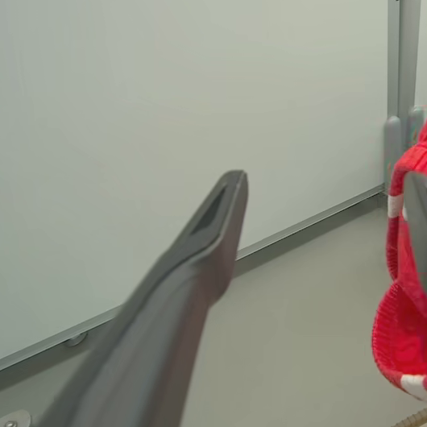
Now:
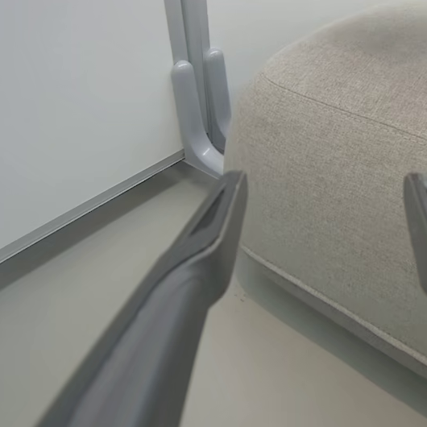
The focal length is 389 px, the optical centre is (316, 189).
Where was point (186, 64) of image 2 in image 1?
[396, 119]
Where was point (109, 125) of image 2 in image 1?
[336, 163]
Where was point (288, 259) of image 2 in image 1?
out of view
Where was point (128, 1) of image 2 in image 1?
[363, 76]
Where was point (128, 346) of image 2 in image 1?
on the gripper
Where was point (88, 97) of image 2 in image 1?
[327, 143]
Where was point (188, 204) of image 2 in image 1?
[380, 228]
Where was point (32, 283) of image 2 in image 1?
[271, 269]
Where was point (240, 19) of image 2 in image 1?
out of view
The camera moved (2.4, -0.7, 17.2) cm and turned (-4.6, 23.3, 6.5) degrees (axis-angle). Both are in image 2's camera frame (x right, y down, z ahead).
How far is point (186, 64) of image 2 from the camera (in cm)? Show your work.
Match in image 1: (396, 119)
Lens distortion: small
Corrected for the turn = (396, 119) rotated by (4.6, -23.3, -6.5) degrees = (225, 86)
Disparity in x = 225 - 186 = 39 px
Pixels from centre = 225 - 316 = -91 px
Depth = (focal length · move right - pixels from centre · move ahead) / disparity = (389 · 2.4 - (-91) · 17.2) / 39 = (933.6 - (-1565.2)) / 39 = 2498.8 / 39 = 64.1 cm
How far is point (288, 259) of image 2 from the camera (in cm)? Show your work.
Match in image 1: out of view, so can't triangulate
Estimated depth ≈ 44.9 cm
